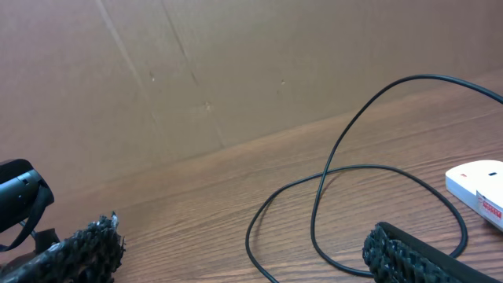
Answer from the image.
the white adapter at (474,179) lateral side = right
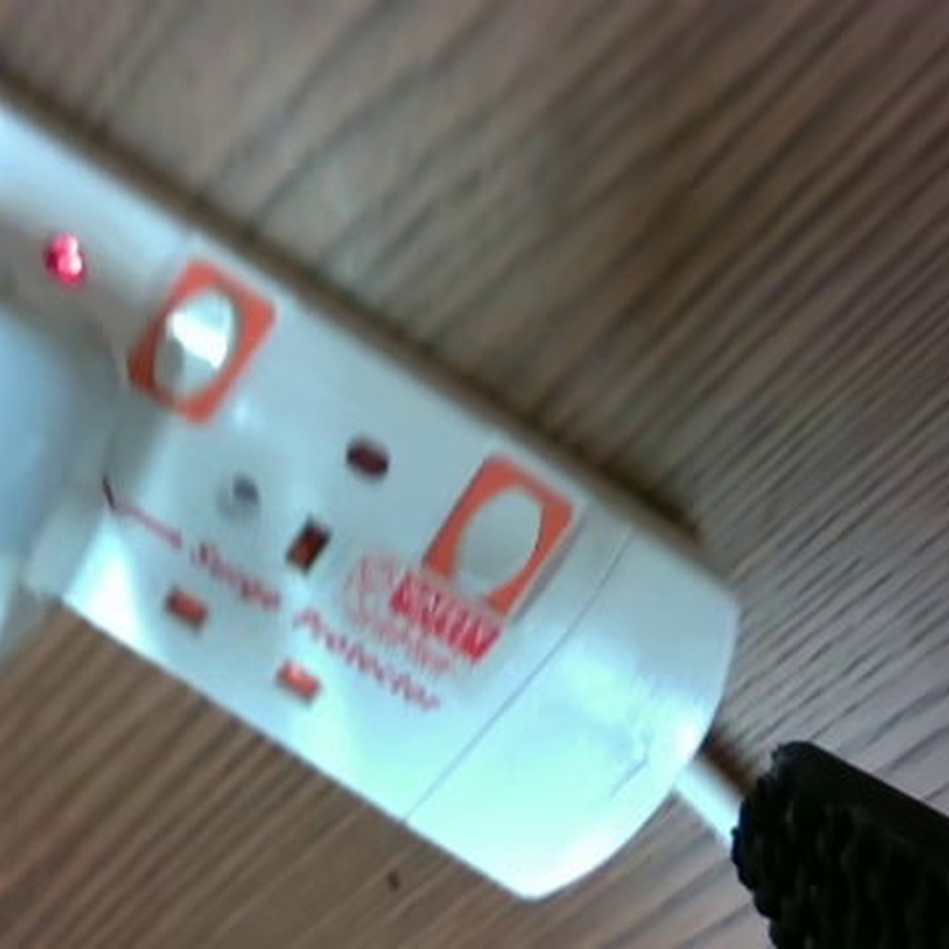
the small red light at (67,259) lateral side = left
